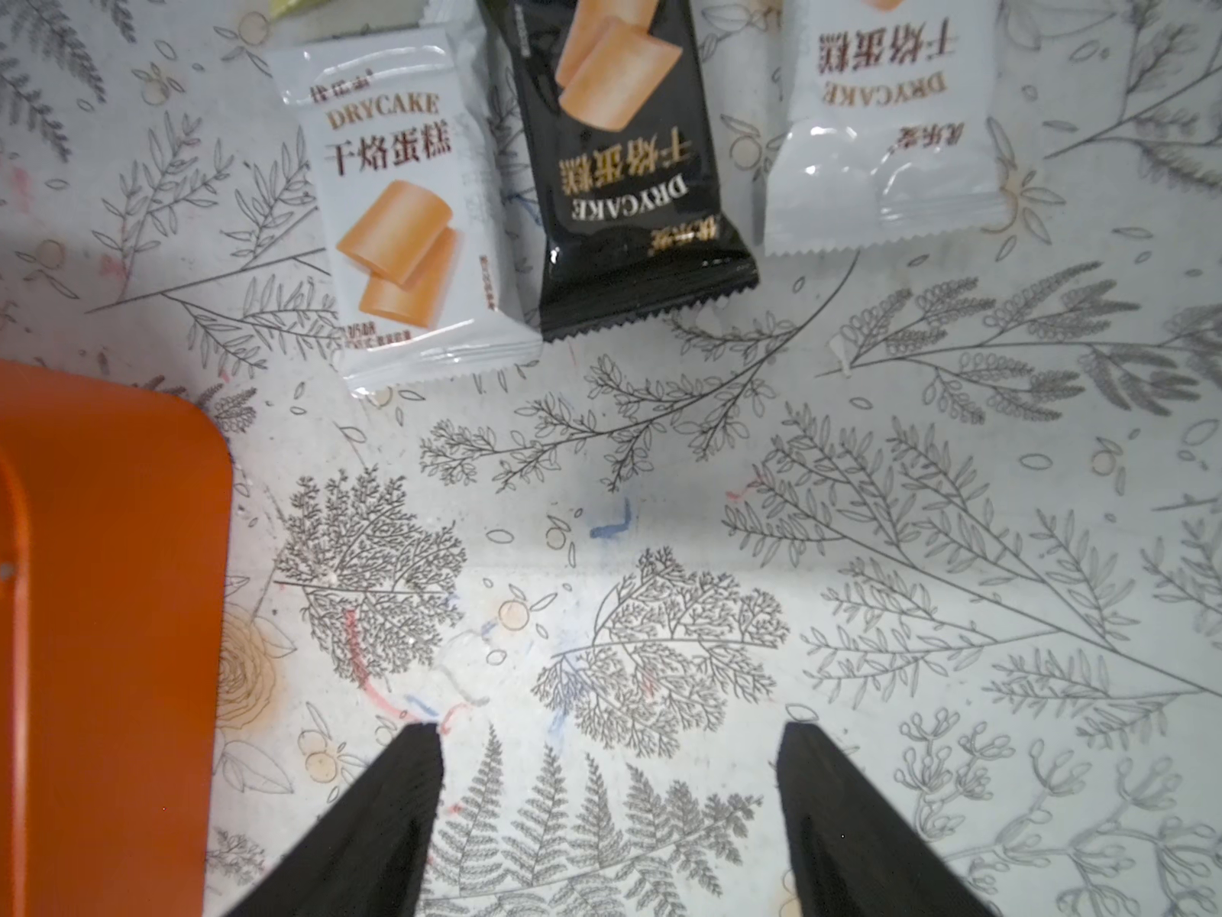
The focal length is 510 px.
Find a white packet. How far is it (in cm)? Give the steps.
Pixel: (884, 170)
Edge pixels: (788, 127), (985, 127)
Size in pixels = 985 - 788 = 197 px
Actual size: about 4.5 cm
Distance = focal length * actual size / size in pixels = 510 * 4.5 / 197 = 11.6 cm
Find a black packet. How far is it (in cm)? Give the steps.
Pixel: (628, 265)
Edge pixels: (532, 167), (710, 135)
Size in pixels = sqrt((710 - 532)^2 + (167 - 135)^2) = 181 px
Actual size: about 4.2 cm
Distance = focal length * actual size / size in pixels = 510 * 4.2 / 181 = 11.8 cm
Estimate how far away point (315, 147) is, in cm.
12.5
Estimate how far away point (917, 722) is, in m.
0.146
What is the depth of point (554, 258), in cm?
12.5
